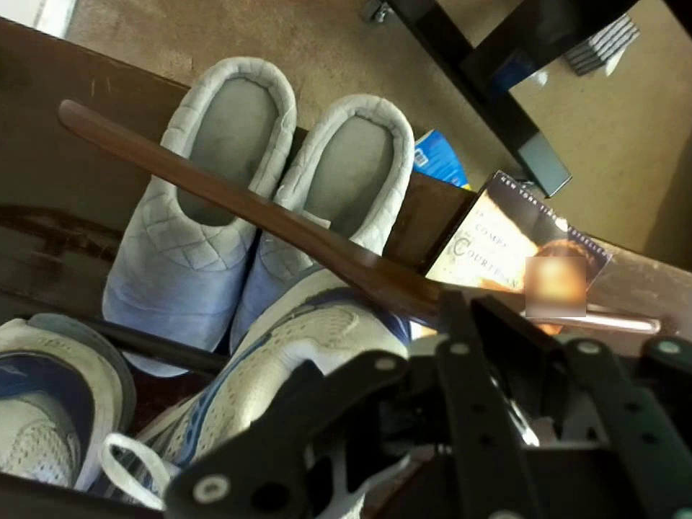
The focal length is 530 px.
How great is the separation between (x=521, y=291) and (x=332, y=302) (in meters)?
0.27

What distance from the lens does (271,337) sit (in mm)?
254

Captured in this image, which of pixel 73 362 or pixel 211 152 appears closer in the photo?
pixel 73 362

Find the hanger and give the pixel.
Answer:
(240, 198)

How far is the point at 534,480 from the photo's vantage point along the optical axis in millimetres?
85

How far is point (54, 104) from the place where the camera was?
0.44 m

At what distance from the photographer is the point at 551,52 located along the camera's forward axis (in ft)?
2.61

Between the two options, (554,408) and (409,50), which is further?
(409,50)

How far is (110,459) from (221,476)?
20.7 cm

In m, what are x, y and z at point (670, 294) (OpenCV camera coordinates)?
(0.325, 0.035, 0.508)

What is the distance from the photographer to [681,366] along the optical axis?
112mm

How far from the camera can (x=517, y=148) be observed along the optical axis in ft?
3.77

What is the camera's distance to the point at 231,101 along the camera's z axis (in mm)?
423

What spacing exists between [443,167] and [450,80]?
0.19 metres

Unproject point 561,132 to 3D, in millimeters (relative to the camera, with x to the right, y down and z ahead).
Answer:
(541, -317, 1293)

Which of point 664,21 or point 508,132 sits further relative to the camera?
point 664,21

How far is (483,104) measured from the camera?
3.729 feet

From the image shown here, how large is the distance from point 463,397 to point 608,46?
1.33 metres
